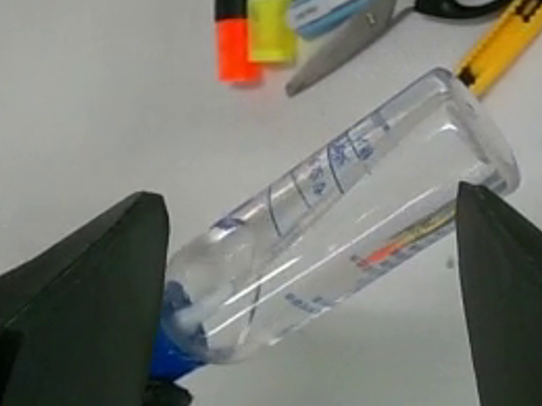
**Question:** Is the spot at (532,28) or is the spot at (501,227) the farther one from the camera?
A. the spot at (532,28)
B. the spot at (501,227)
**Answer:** A

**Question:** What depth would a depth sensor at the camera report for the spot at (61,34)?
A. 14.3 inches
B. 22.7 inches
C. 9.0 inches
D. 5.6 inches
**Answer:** B

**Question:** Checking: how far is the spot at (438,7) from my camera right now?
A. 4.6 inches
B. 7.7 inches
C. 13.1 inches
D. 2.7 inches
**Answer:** C

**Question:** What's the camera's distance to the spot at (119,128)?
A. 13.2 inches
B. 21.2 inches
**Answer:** B

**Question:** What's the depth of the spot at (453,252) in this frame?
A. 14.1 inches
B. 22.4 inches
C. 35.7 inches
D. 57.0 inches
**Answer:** A

